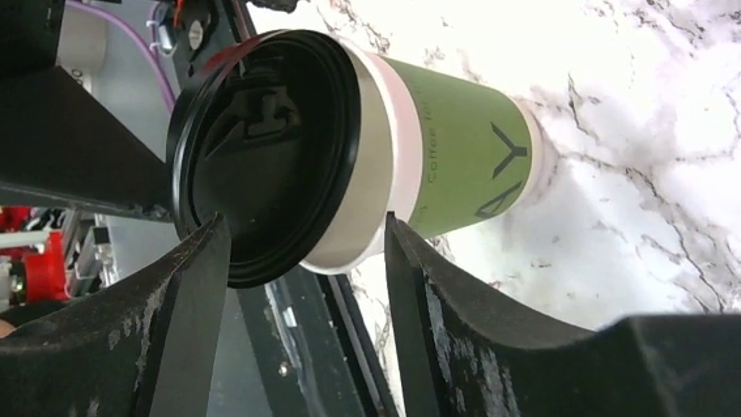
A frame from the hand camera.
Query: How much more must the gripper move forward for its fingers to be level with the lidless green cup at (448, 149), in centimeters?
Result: About 4.1 centimeters
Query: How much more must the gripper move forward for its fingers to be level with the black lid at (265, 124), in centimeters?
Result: About 3.9 centimeters
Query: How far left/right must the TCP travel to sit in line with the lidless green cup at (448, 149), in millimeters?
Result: 50 millimeters to the right
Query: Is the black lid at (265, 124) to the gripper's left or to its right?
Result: Left
